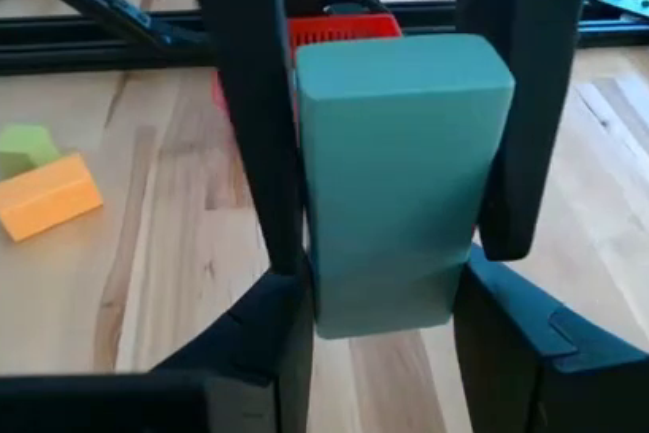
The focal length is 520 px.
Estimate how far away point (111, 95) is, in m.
0.455
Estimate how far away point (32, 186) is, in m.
0.336
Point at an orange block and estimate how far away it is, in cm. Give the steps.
Pixel: (49, 194)
Edge pixels: (34, 171), (56, 223)
Size in the image = sqrt((56 - 34)^2 + (223 - 171)^2) = 56 px
Physical size ≈ 3.8 cm
Depth = focal length * physical size / size in the image = 520 * 3.8 / 56 = 35.3 cm
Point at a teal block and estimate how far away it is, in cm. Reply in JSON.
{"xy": [405, 99], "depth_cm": 6.9}
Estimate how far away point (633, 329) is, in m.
0.311
